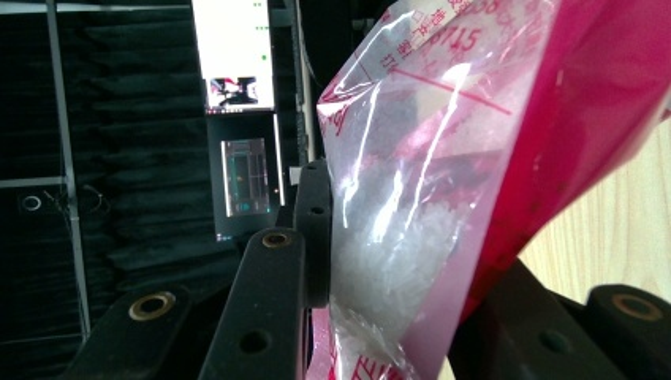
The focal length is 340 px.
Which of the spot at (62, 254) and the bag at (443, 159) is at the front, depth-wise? The bag at (443, 159).
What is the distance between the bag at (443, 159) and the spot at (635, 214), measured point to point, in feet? 0.8 ft.
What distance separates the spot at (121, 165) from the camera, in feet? 5.9 ft.
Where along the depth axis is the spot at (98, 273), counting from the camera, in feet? 5.9 ft.
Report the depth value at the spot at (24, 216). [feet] 5.8 ft.
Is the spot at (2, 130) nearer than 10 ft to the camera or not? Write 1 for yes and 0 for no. 1
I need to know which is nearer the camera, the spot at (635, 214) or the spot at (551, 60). The spot at (551, 60).
